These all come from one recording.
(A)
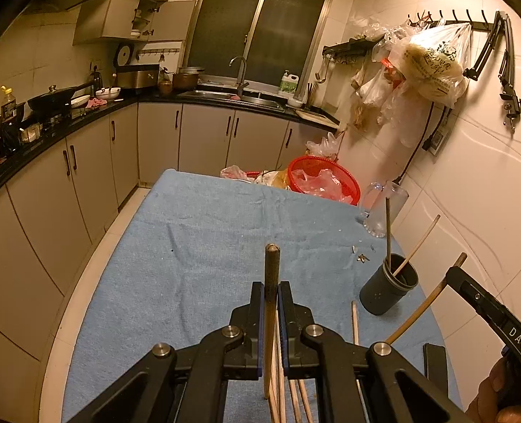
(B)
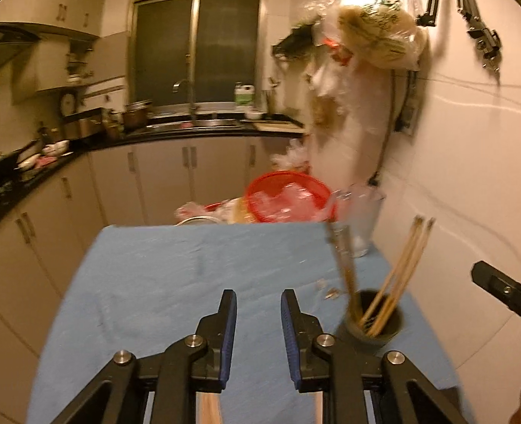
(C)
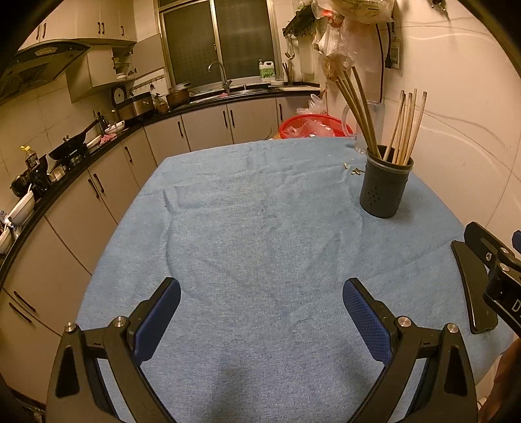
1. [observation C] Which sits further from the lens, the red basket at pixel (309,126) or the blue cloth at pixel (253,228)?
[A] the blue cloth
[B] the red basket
B
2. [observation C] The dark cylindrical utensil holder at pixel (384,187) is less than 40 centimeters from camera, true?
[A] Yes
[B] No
A
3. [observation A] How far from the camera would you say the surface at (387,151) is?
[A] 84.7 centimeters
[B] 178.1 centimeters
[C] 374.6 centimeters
A
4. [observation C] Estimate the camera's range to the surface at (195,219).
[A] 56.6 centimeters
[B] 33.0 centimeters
B
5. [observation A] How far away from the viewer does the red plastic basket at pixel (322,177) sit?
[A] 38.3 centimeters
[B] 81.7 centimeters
B
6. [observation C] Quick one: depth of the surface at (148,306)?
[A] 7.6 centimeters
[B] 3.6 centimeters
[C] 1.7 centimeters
A
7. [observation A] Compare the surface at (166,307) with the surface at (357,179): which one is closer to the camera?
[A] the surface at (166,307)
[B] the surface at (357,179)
A
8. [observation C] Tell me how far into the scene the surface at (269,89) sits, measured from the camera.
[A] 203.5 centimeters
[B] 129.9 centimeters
B
